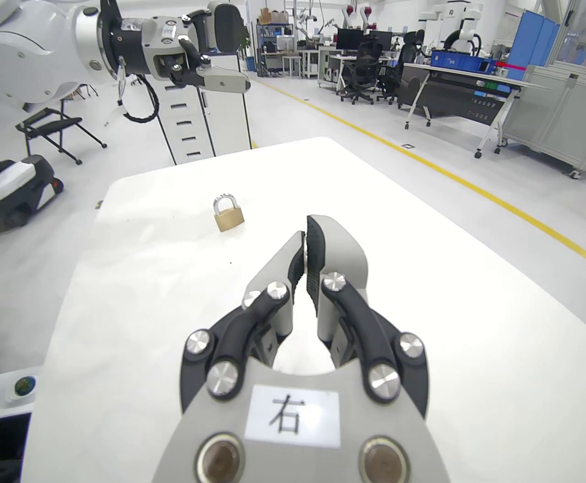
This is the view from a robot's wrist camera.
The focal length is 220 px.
The small brass padlock located at column 227, row 214 is farther from the camera than the spot at column 523, row 390 by 18.2 cm.
Comparing the spot at column 266, row 70 with the key located at column 303, row 249, the nearer to the camera is the key located at column 303, row 249.
Between the spot at column 398, row 116 and the spot at column 110, row 158, the one more in the foreground is the spot at column 110, row 158.
The spot at column 87, row 316 lies at roughly 26.0 cm from the camera.
From the lens, the spot at column 219, row 282 is about 28.9 cm away.
